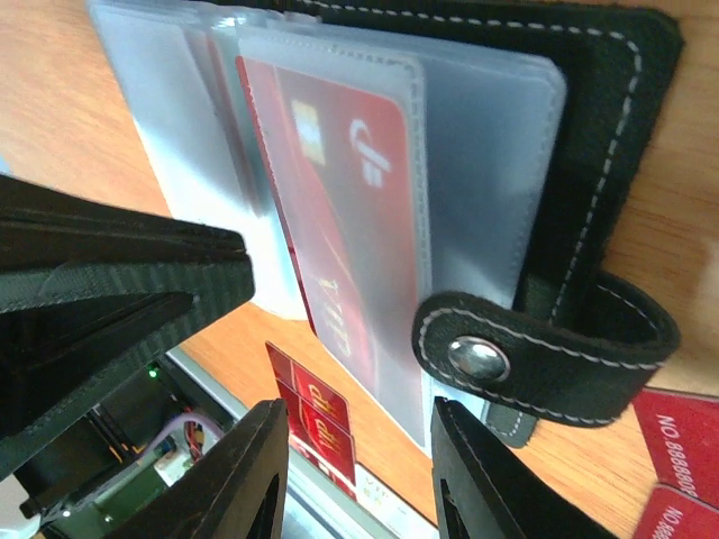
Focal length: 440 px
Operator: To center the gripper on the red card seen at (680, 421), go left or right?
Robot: Right
